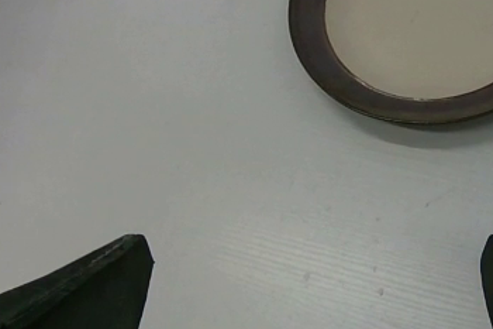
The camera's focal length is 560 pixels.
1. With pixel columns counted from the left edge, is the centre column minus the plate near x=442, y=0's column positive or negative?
negative
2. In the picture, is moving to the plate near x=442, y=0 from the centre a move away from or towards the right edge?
towards
